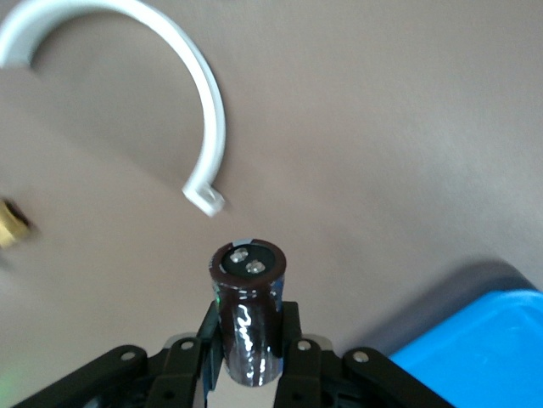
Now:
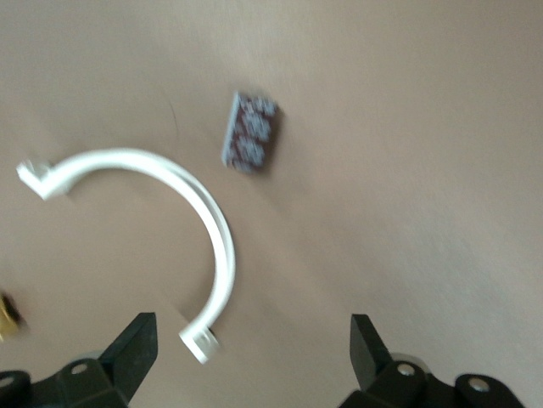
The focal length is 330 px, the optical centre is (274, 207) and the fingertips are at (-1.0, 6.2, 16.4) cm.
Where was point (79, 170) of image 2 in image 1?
[29, 26]
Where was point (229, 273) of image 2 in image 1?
[219, 119]
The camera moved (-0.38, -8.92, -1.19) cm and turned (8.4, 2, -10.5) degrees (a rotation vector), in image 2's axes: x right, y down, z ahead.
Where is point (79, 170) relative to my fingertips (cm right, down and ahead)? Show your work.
Same point in image 1: (29, 26)
Lens distortion: small
With the camera's turn undone = (29, 26) rotated by (-8.4, -2, 10.5) degrees = (61, 42)
Shift in y = 42 - 170 = -128 px
Pixels from centre = 42 - 207 = -165 px
Depth = (focal length * move down - pixels from centre * move ahead) / shift = (330 * (-8.92) - (-165) * (-1.19)) / (-128) = (-2943.6 - 196.35) / (-128) = -3139.95 / (-128) = 24.5 cm
Right of the camera = (x - centre x) * depth / focal length = (79 - 274) * 24.5 / 330 = -14.5 cm
Down from the camera = (y - centre y) * depth / focal length = (170 - 207) * 24.5 / 330 = -2.7 cm
From the fingertips = (right, down, depth) - fingertips = (-14.5, -2.7, 24.5) - (-1.0, 6.2, 16.4) = (-13.5, -8.9, 8.1) cm
Would the fingertips close on that exact spot? no
